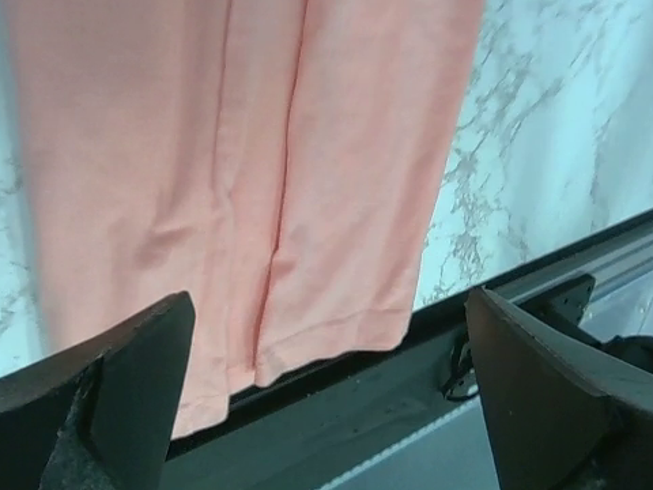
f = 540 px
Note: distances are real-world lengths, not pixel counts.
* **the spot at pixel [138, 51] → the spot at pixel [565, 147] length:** 33.6 centimeters
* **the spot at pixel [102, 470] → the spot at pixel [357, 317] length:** 28.7 centimeters
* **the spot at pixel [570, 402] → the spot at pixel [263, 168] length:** 20.9 centimeters
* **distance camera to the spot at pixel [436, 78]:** 30.7 centimeters
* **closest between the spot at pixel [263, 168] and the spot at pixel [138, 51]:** the spot at pixel [138, 51]
